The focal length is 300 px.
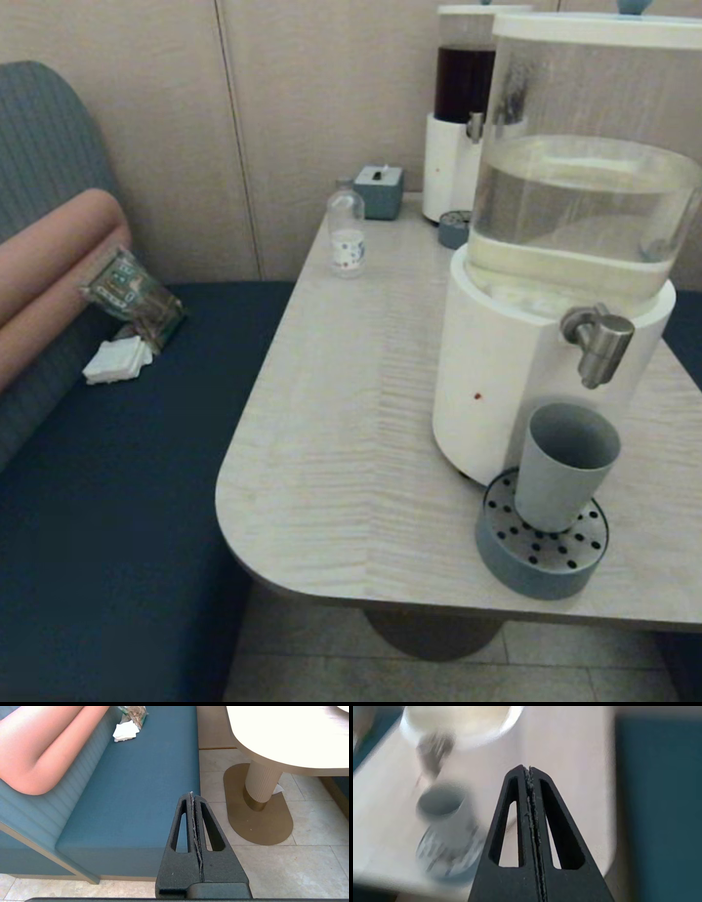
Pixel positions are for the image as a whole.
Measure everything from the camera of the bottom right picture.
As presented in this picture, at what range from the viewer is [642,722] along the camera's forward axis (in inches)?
55.27

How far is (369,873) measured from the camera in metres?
0.548

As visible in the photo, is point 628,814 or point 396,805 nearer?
point 396,805

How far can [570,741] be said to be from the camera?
2.643 feet

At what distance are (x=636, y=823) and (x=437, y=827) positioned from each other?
73.8 centimetres

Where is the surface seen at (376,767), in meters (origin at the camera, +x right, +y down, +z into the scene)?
(-0.412, -0.098, 0.772)

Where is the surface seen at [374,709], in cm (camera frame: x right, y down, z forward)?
(-86.5, -53.3, 157.9)

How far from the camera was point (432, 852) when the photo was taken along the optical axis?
1.748 ft

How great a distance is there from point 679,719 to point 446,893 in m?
1.322

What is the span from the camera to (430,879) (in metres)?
0.527

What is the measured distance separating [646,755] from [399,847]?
101.8 centimetres

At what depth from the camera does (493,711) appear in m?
0.444

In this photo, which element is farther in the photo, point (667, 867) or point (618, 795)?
point (618, 795)

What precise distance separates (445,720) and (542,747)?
1.328ft

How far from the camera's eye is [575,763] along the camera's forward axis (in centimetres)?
75.0

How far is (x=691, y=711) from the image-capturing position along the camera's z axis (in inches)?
55.06

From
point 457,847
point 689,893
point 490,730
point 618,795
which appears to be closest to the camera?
point 490,730
